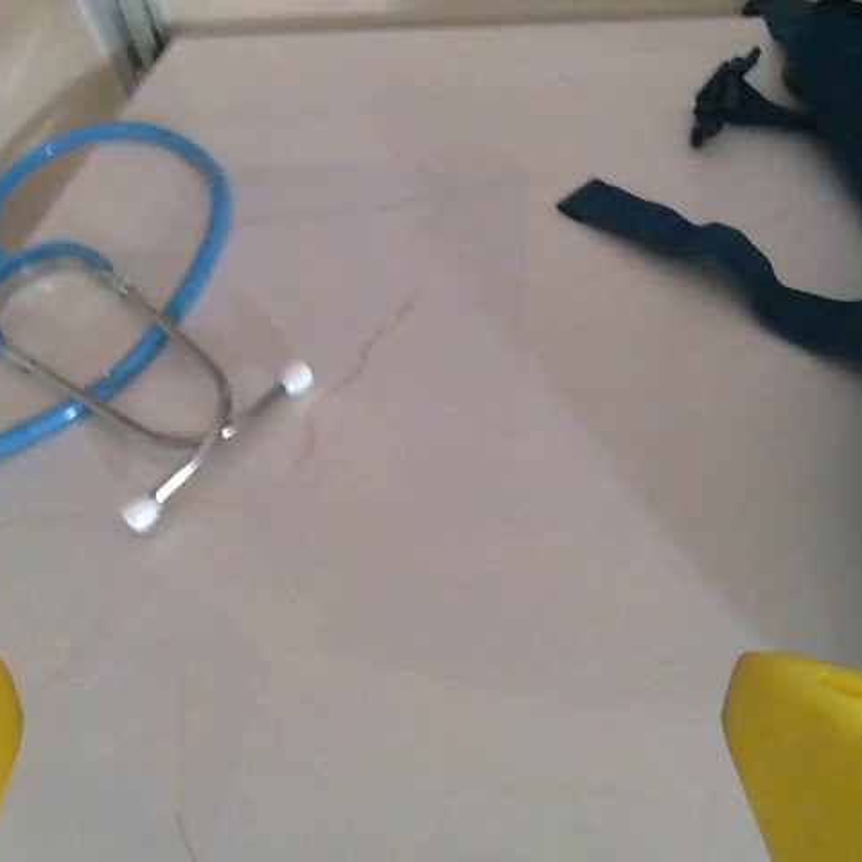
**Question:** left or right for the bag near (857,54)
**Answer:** Compared with the jaws, the bag near (857,54) is off to the right.

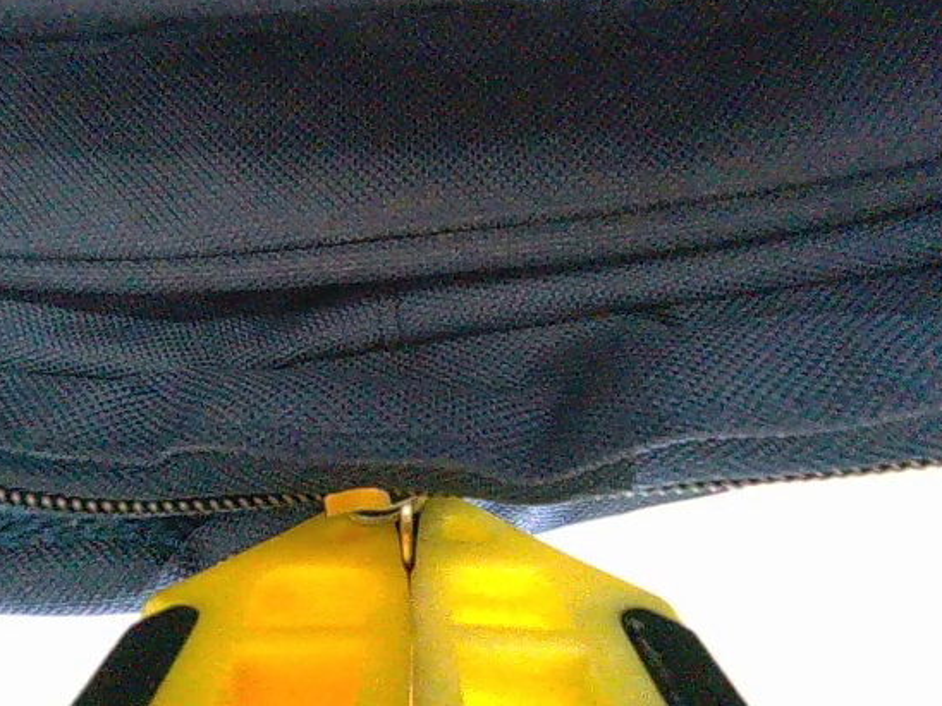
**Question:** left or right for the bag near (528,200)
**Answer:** Compared with the jaws, the bag near (528,200) is off to the right.

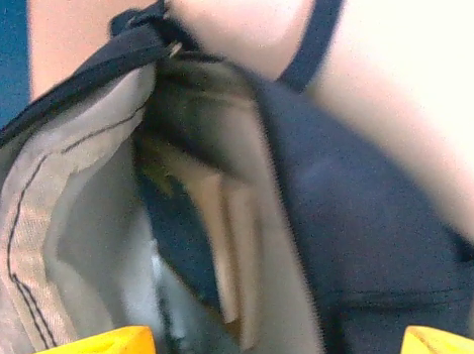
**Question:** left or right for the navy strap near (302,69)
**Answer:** Compared with the jaws, the navy strap near (302,69) is off to the right.

